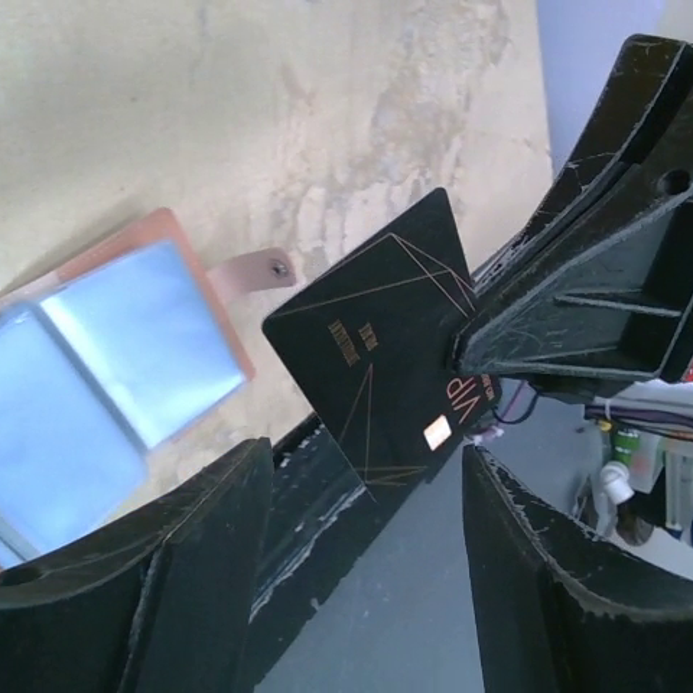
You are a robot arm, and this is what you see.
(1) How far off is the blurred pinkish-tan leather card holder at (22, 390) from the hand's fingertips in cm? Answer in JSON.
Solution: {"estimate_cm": 17.6}
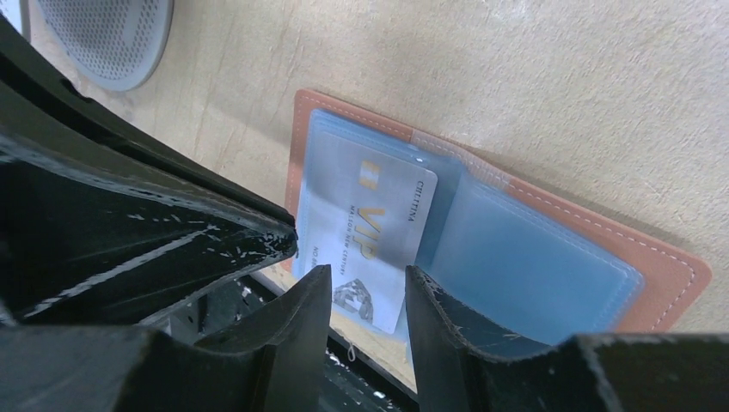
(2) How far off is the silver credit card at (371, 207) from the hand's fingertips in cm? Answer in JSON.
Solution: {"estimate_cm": 2.9}
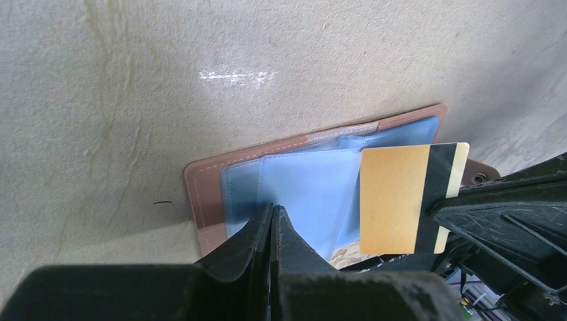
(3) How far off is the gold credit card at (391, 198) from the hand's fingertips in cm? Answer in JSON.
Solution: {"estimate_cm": 7.0}
